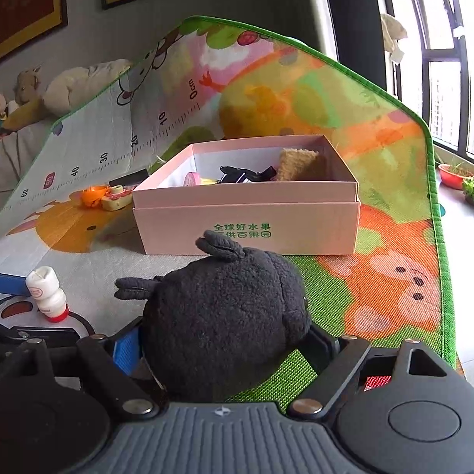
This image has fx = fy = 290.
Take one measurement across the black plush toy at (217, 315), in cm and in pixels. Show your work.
Real size ~ 7.2 cm
Edges: (144, 355), (298, 272)
Size in the image = sqrt((298 - 144)**2 + (355 - 272)**2) = 175 px
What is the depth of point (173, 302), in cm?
11.1
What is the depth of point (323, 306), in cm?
19.8
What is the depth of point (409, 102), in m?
2.522
